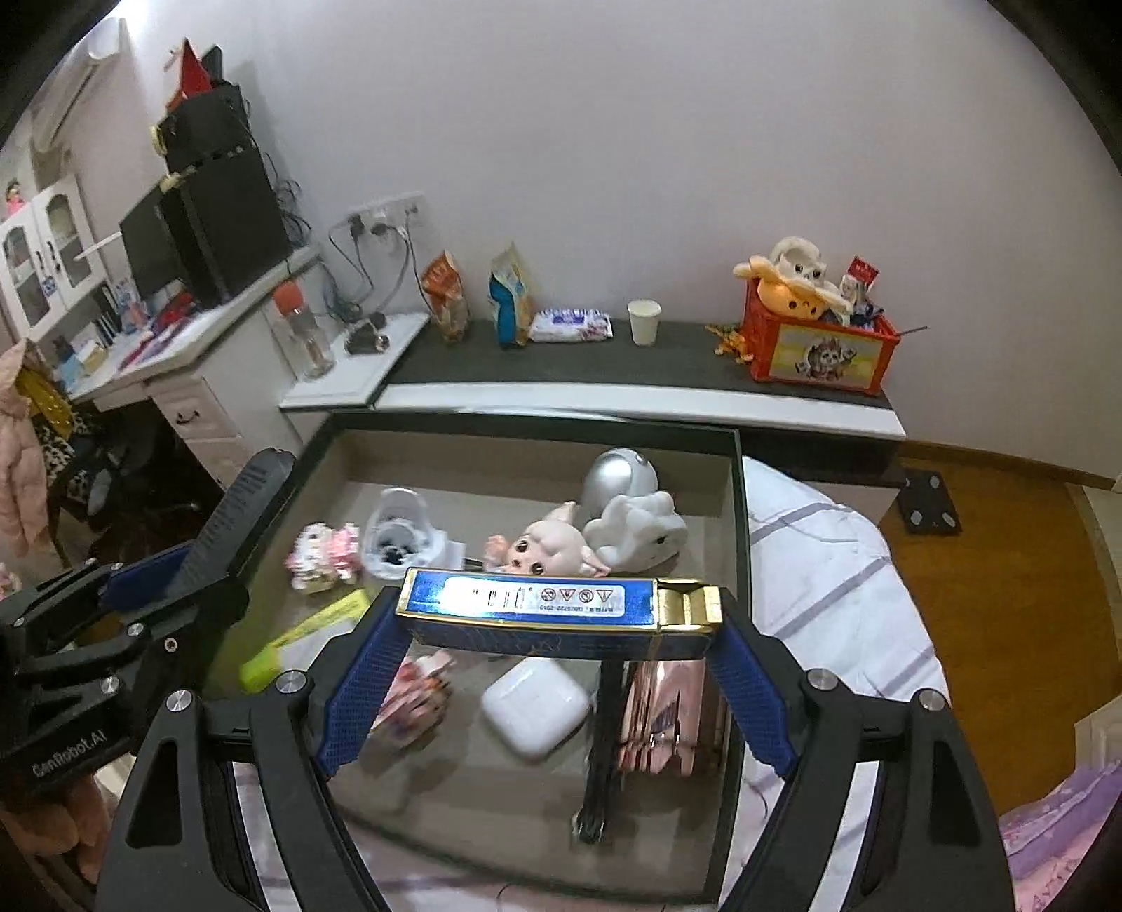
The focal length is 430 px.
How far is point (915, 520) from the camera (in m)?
0.959
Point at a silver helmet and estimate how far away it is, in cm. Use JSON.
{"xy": [621, 478], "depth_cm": 22.6}
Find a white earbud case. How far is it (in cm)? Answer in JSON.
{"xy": [535, 706], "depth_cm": 17.8}
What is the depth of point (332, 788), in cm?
16.7
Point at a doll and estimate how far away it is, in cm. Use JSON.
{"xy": [548, 551], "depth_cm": 20.2}
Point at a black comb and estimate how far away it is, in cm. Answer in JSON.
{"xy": [604, 730], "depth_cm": 16.8}
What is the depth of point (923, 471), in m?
1.069
